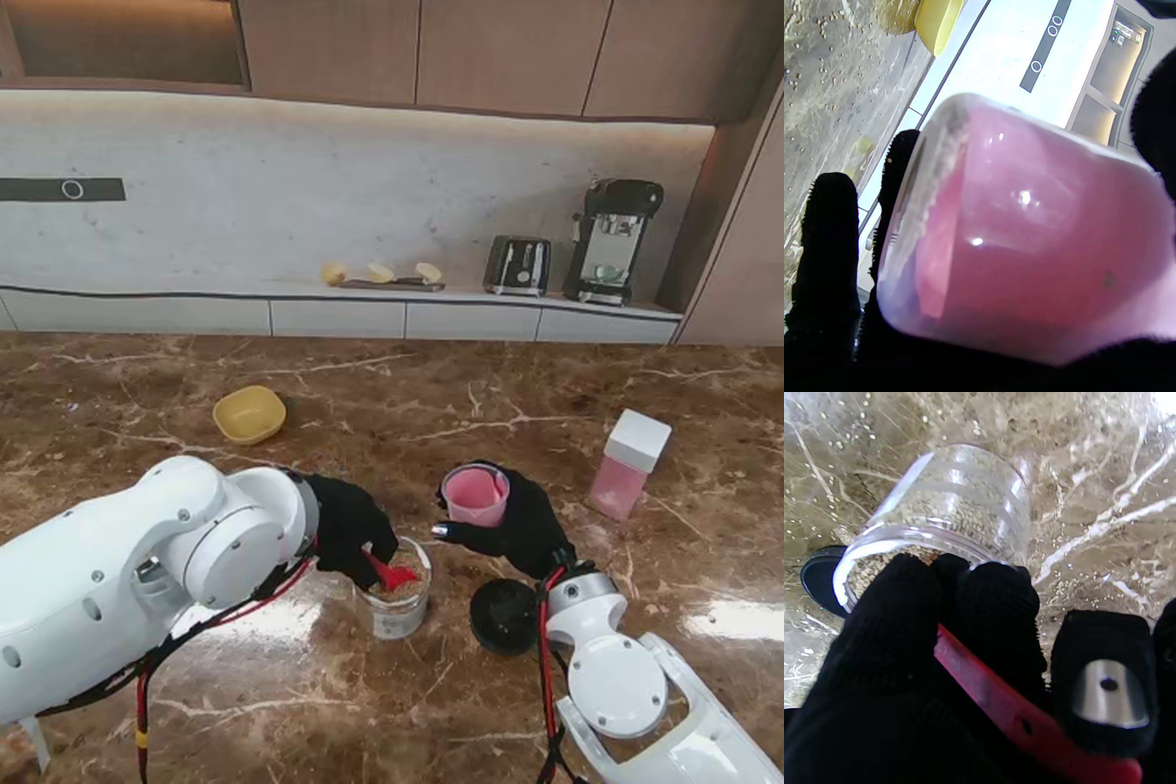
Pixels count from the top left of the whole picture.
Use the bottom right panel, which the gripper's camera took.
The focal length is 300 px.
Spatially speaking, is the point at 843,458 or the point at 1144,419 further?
the point at 843,458

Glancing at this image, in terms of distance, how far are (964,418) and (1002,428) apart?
22 millimetres

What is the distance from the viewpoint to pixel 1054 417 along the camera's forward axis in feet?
0.509

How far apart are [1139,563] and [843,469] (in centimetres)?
21.5

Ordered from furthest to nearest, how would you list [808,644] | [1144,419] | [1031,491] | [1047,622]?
[808,644] > [1047,622] > [1031,491] > [1144,419]

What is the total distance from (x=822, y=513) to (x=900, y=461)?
78 millimetres

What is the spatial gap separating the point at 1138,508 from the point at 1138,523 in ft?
0.040

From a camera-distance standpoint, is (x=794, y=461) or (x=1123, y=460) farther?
(x=794, y=461)

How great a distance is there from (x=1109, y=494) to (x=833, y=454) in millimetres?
171

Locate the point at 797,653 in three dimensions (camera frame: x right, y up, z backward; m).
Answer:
(-0.222, -0.081, -0.384)

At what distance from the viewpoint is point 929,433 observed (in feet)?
0.561

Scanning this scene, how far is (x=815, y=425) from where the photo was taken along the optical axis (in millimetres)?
178

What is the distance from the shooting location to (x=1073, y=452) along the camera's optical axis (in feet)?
0.546

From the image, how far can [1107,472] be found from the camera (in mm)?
171

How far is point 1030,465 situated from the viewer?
17.6 centimetres

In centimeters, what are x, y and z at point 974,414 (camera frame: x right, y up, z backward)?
(-0.3, 9.2, -16.0)

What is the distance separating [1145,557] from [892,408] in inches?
7.50

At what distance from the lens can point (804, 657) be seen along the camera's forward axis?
15.32 inches

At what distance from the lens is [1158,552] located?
20.8 cm

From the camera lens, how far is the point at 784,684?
0.464m

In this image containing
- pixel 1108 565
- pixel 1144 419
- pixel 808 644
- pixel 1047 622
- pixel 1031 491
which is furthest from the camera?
pixel 808 644

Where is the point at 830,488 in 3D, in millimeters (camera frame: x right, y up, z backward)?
(-98, 66, -208)

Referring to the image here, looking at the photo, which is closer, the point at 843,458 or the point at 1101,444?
the point at 1101,444
